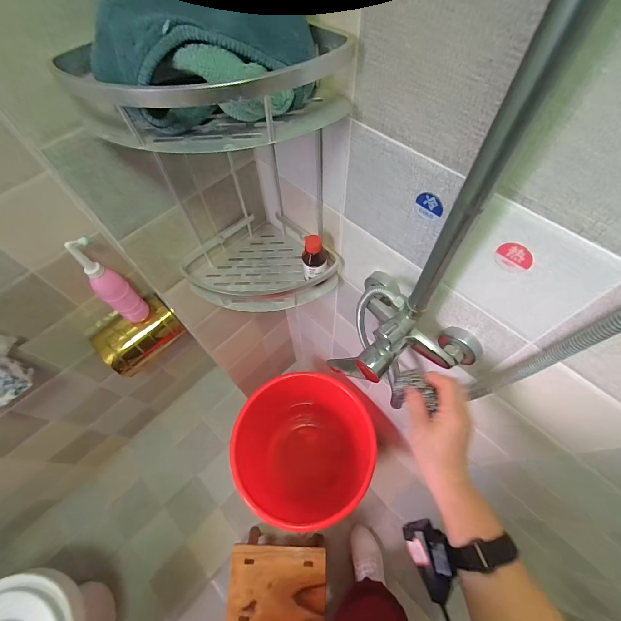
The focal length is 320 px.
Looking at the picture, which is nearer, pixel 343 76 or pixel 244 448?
pixel 343 76

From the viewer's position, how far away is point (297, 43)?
301 mm

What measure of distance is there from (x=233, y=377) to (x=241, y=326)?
0.27m

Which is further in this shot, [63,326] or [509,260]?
[63,326]

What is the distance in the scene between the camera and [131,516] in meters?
1.22

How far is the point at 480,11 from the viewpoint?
0.22m

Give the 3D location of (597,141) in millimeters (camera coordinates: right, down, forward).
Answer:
(197, -116, 219)

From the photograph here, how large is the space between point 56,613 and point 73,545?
1.542 feet

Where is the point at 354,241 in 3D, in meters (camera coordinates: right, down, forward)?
(0.070, -0.110, 0.506)

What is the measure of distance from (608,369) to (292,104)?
1.373 feet

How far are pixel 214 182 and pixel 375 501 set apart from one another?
3.913 ft

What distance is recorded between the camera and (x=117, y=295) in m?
0.76

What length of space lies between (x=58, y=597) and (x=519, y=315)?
1.17 metres

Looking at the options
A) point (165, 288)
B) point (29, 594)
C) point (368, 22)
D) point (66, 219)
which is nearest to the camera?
point (368, 22)

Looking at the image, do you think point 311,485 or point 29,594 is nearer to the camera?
point 29,594

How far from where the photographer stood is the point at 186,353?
1.19 metres

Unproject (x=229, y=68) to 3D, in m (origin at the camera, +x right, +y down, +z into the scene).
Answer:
(-0.070, -0.209, 0.276)

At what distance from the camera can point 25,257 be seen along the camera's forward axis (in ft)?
2.08

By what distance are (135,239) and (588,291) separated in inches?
22.54

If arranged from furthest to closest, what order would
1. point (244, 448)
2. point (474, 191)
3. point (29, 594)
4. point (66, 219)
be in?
point (244, 448), point (29, 594), point (66, 219), point (474, 191)

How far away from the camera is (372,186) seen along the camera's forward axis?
1.327ft

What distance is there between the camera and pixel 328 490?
1234 millimetres

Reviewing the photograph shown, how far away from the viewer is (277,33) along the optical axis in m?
0.29
